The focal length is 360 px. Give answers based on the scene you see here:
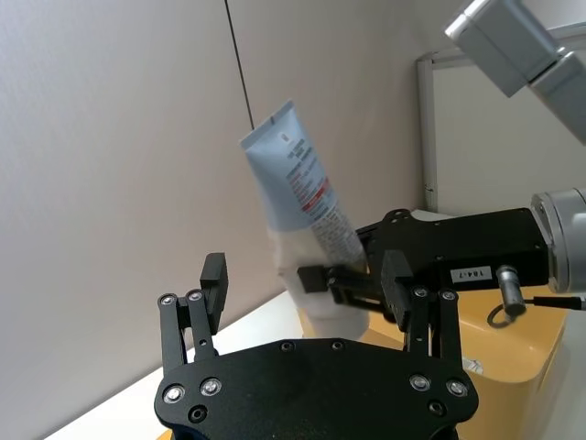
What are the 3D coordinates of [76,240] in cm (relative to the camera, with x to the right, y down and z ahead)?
(-25.6, 2.3, 42.4)

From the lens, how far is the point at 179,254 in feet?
1.723

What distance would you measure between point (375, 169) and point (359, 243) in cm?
59.6

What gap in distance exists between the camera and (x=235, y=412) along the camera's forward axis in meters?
0.099

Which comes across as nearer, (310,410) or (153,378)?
(310,410)

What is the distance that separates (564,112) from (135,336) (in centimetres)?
52.9

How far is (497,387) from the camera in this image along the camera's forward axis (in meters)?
0.295

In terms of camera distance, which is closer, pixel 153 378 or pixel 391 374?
pixel 391 374

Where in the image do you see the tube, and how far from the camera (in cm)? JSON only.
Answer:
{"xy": [303, 193], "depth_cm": 19.1}

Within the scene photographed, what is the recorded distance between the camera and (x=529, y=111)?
0.674 m

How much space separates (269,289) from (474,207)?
0.524 metres

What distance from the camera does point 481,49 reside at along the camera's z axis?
0.162 metres

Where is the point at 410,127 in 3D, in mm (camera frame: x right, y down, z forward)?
(277, -218, 841)

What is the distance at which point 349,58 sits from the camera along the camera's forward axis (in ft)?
2.140

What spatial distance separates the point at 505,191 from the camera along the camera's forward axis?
0.770 metres

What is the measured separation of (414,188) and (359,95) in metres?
0.333

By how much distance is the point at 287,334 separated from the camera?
1.914 ft

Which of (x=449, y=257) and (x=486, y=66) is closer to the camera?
(x=486, y=66)
